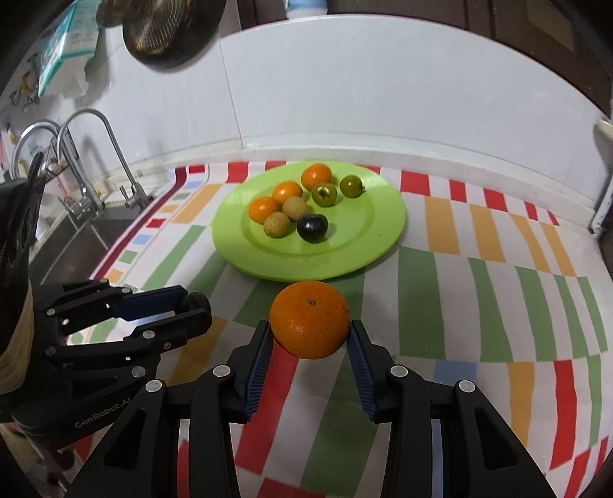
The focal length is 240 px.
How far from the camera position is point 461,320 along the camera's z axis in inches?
6.52

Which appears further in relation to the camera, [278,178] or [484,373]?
[278,178]

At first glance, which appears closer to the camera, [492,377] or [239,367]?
[239,367]

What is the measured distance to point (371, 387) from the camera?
0.244 ft

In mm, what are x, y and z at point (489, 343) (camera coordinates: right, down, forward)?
(149, 67, 146)

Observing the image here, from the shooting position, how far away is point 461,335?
15.7 centimetres

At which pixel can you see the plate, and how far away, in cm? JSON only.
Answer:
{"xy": [376, 245], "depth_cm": 21.0}

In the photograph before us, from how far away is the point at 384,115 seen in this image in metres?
0.269

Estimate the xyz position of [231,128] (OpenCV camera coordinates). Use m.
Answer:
(-0.132, -0.226, 0.335)

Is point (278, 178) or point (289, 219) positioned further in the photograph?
point (278, 178)

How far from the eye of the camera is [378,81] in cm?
23.2

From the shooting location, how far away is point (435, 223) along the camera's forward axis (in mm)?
247

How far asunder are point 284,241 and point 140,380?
0.626 ft

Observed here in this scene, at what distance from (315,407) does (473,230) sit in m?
0.256

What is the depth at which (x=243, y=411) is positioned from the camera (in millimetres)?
65

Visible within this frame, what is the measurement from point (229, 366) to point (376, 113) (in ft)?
1.097

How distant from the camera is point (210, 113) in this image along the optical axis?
31.6 cm

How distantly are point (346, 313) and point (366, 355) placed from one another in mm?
28

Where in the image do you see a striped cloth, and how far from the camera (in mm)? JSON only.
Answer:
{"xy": [459, 306], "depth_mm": 174}
